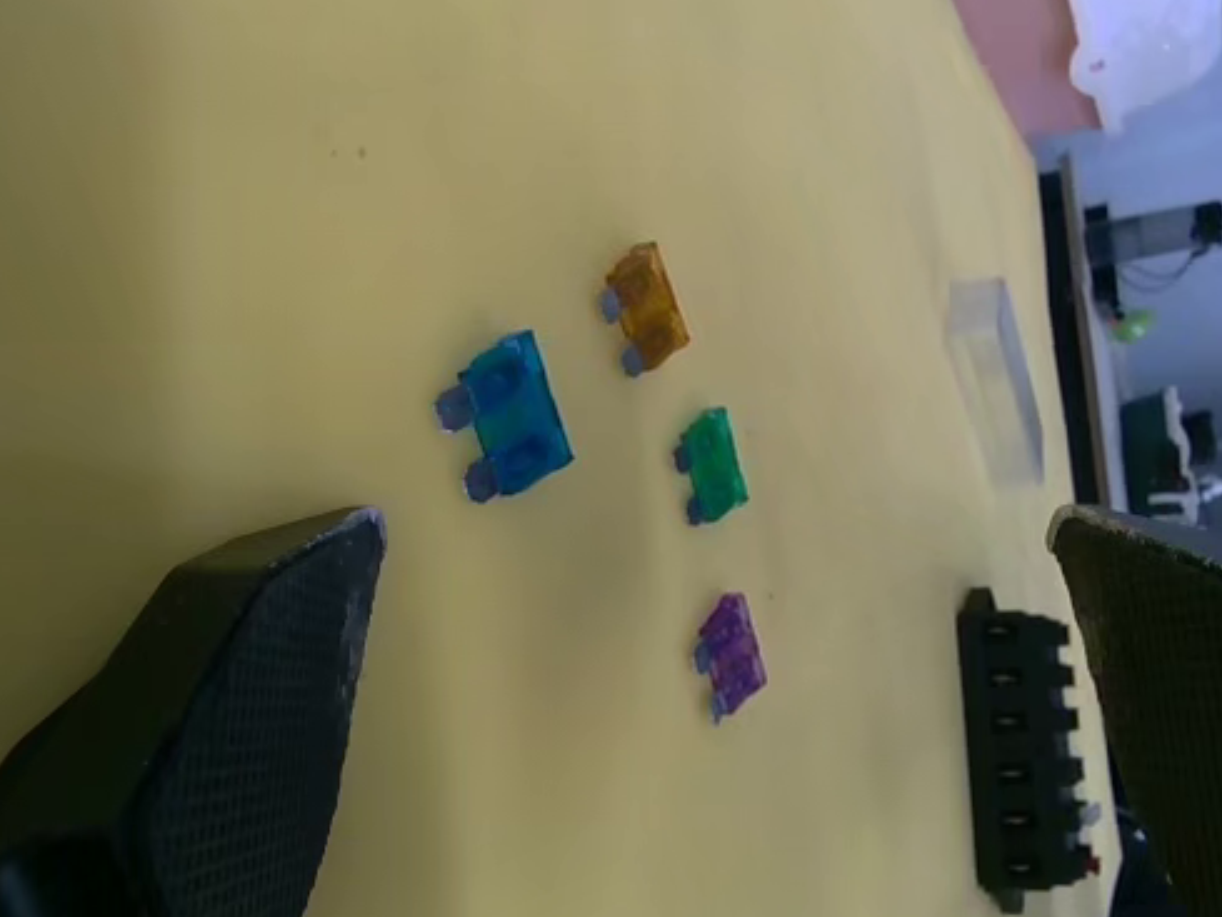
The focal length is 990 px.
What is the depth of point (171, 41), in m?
0.092
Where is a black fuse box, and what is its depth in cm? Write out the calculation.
Pixel: (1018, 753)
Edge pixels: (1015, 610), (1038, 891)
Span in pixels = sqrt((1038 - 1015)**2 + (891 - 610)**2) = 282 px
Actual span ~ 8.8 cm
Distance from the camera = focal length * actual span / span in pixels = 990 * 8.8 / 282 = 30.9 cm
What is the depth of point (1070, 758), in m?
0.314
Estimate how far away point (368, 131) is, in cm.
11.3
